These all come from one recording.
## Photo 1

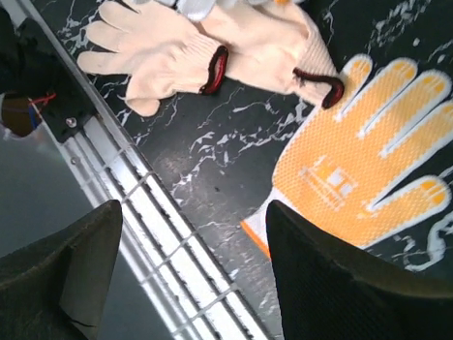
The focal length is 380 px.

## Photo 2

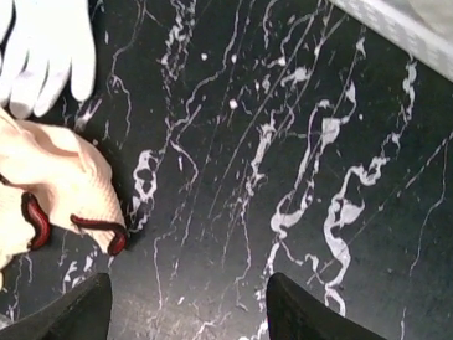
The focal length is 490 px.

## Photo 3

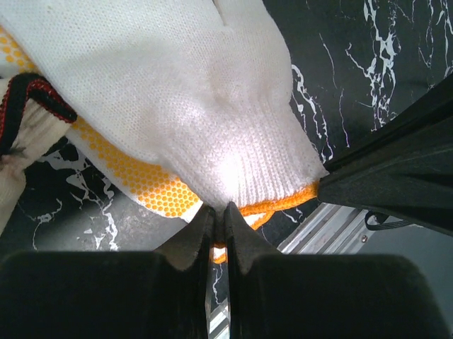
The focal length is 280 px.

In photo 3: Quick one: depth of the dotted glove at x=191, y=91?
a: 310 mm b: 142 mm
b: 142 mm
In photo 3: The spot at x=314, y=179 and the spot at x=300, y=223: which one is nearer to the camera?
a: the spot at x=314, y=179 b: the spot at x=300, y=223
a: the spot at x=314, y=179
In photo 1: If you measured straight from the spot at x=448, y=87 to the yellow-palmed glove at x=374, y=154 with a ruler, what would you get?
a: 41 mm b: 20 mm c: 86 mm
c: 86 mm
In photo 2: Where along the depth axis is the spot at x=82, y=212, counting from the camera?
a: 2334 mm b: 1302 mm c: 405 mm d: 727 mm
c: 405 mm
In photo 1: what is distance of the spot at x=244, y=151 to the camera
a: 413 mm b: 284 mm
a: 413 mm
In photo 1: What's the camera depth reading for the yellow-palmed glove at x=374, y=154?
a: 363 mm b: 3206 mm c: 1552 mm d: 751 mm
a: 363 mm
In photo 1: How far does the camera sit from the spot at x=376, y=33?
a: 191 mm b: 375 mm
b: 375 mm
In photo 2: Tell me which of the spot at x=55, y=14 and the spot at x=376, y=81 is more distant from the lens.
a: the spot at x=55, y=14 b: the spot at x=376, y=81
a: the spot at x=55, y=14
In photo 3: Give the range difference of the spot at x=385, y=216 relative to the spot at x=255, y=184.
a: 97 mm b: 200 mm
b: 200 mm
